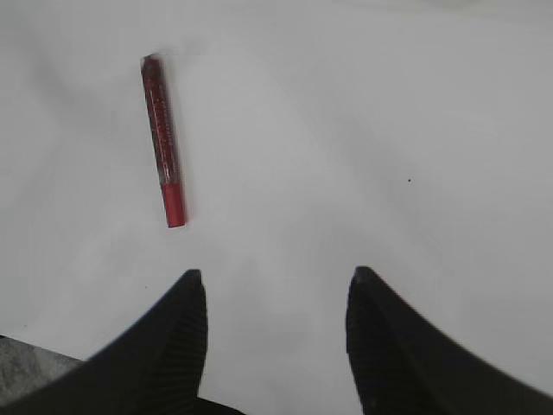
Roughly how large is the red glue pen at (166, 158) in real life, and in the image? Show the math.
Physical size ≈ 12.9 cm
Edge pixels: (150, 55), (178, 227)
Apparent size = √((178 - 150)² + (227 - 55)²) = 174 px
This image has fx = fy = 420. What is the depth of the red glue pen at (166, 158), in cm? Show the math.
Depth = focal length × physical size / apparent size = 420 × 12.9 / 174 = 31.1 cm
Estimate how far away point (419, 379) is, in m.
0.068
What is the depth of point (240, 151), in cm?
31.6
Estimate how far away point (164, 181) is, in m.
0.316
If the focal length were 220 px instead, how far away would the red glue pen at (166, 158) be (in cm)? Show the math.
Depth = focal length × physical size / apparent size = 220 × 12.9 / 174 = 16.3 cm
